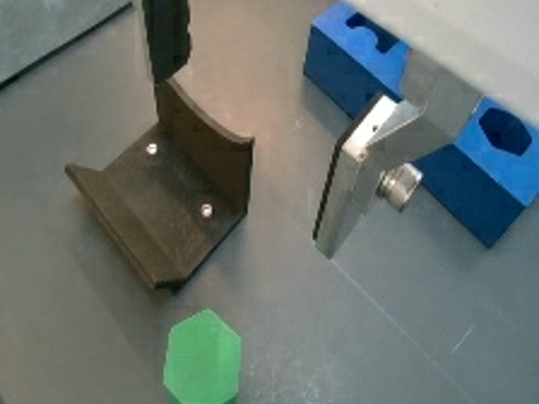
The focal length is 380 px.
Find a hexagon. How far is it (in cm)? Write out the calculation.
Position in the image: (203, 354)
Edge pixels: (167, 385), (237, 385)
Size in pixels = 237 - 167 = 70 px
Actual size ~ 3.3 cm
Depth = focal length * actual size / size in pixels = 380 * 3.3 / 70 = 17.9 cm
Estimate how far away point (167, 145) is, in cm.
37.1
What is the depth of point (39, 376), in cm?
27.9
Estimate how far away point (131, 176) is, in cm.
35.3
